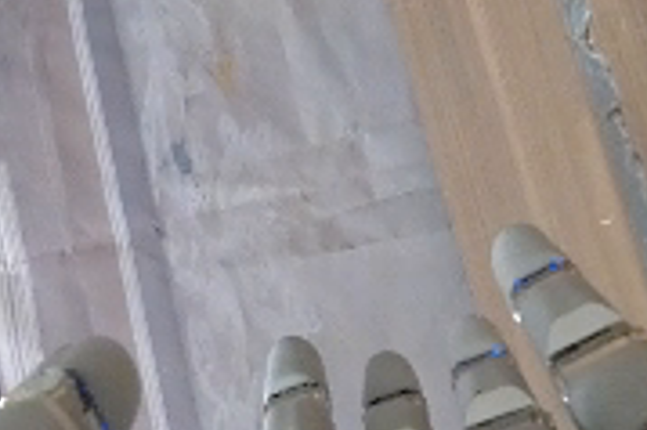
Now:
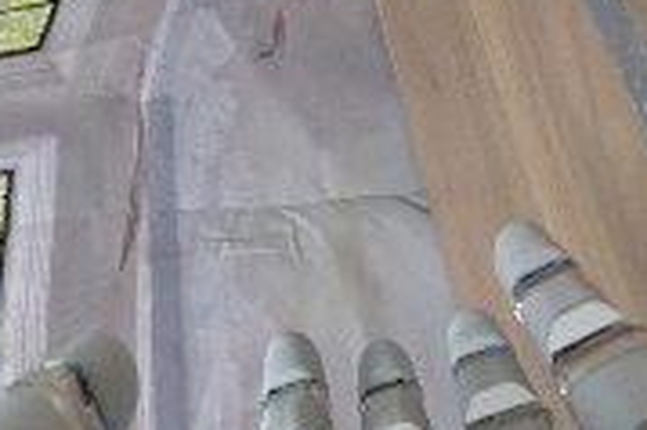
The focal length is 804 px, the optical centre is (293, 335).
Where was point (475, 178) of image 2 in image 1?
out of view
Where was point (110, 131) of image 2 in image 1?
out of view
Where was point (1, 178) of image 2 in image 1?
out of view
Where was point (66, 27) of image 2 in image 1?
out of view
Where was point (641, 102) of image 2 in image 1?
out of view
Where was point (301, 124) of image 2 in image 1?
out of view
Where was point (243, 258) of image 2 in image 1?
out of view
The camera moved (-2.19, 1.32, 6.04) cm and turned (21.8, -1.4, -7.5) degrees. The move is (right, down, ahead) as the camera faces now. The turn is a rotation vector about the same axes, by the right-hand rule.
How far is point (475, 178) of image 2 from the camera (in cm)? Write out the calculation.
Same point in image 1: out of view, so can't triangulate
Estimated depth ≈ 43.5 cm
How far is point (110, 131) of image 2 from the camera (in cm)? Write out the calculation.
Same point in image 1: out of view, so can't triangulate
Estimated depth ≈ 58.5 cm
